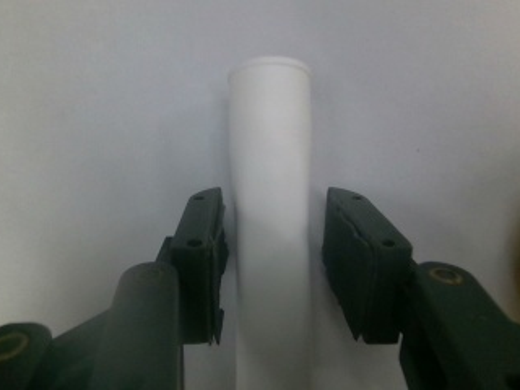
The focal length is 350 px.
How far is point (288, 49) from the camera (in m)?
0.119
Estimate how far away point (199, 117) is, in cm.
11.7
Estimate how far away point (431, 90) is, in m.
0.116
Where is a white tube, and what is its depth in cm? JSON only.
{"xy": [268, 82], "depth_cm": 9.5}
